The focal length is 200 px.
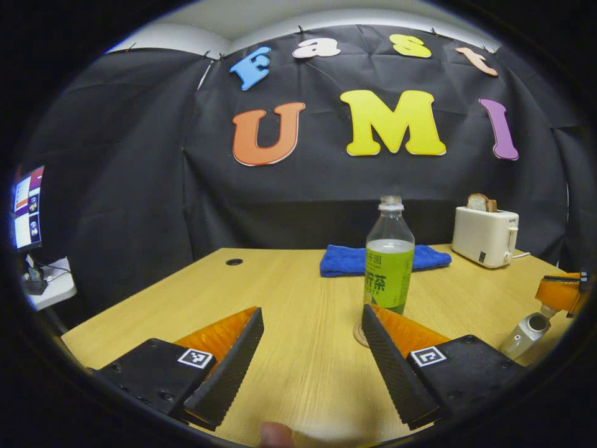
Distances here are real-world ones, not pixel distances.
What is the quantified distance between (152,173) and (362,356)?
0.861m

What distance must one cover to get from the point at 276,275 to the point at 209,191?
481 mm

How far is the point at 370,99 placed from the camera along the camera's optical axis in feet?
1.658

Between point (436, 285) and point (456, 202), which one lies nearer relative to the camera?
point (436, 285)

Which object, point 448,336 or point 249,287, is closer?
point 448,336

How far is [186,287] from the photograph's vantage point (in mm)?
367

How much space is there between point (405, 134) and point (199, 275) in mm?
741

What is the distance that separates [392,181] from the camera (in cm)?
53.1

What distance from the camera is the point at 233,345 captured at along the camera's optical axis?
3.40 inches

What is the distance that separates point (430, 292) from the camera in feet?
0.921

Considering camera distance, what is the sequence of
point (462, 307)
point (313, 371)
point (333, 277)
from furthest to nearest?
point (333, 277) > point (462, 307) > point (313, 371)

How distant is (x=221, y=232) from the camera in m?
0.721

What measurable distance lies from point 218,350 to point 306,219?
1.815 feet

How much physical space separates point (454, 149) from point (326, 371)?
74.1 cm

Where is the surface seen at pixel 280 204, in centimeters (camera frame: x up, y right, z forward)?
(7.0, -5.7, 62.5)

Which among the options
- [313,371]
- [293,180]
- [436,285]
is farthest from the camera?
[293,180]

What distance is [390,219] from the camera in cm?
20.3

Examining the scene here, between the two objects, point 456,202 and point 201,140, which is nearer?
point 456,202

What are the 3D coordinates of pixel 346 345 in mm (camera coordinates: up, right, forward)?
(-170, 56, 198)

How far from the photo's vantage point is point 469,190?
475 millimetres

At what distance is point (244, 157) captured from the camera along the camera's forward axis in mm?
651

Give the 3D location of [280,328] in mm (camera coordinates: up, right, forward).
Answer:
(-166, -27, 245)

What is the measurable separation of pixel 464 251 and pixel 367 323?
0.500m
